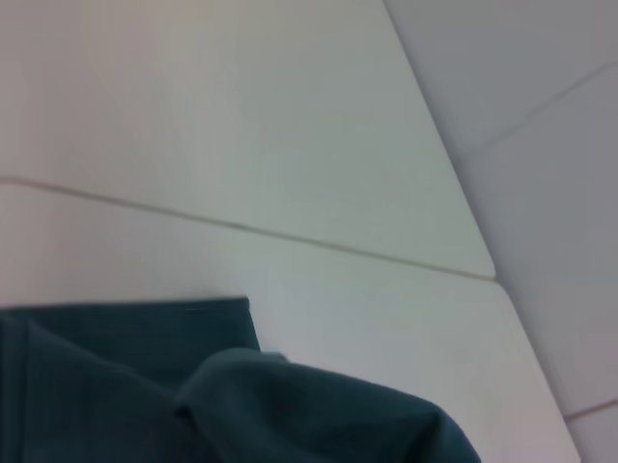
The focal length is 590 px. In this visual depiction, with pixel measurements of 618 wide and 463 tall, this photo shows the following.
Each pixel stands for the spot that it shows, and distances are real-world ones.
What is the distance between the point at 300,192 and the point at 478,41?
47.7 centimetres

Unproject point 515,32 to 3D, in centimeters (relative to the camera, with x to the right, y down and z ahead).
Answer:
(29.4, -28.2, 82.3)

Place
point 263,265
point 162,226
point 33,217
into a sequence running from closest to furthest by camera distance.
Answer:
point 33,217, point 162,226, point 263,265

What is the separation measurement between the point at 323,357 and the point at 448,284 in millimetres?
266

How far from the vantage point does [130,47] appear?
461 millimetres

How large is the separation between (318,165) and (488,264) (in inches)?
12.62

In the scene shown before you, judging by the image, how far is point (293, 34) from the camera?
68.3 cm

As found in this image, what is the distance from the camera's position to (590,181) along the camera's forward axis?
0.737 m

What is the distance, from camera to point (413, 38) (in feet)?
3.075

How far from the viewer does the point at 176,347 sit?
1.153ft

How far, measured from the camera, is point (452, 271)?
0.691 m

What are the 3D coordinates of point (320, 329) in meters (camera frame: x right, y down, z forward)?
(0.014, 0.074, 0.462)

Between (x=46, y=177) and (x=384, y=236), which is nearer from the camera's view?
(x=46, y=177)

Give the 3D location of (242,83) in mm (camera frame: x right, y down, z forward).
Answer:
(-56, -144, 555)

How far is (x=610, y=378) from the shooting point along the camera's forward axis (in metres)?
0.696

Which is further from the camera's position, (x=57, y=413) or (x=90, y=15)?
(x=90, y=15)

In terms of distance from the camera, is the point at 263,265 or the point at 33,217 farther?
the point at 263,265

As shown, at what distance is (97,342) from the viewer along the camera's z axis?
31.8 cm

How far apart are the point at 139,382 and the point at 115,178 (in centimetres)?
13.9

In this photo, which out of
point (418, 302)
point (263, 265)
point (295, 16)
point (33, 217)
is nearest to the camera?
point (33, 217)

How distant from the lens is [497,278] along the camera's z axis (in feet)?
2.615

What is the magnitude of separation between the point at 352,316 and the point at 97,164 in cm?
24.3
